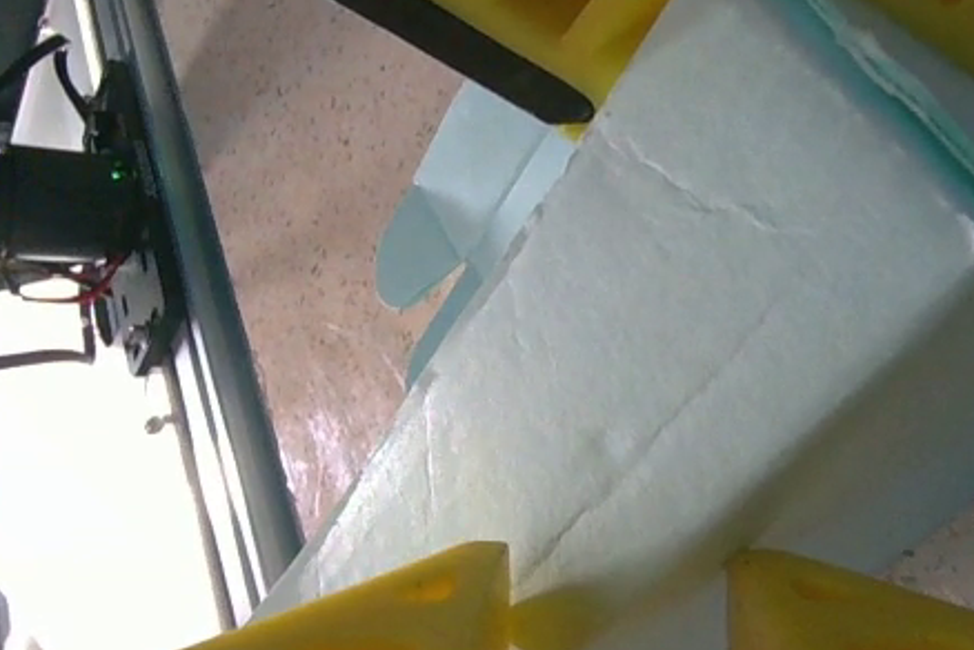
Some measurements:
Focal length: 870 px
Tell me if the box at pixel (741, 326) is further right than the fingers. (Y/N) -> Y
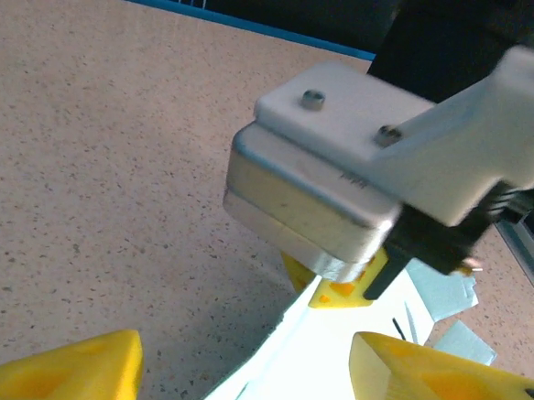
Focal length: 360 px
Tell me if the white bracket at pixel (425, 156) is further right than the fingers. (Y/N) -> Y
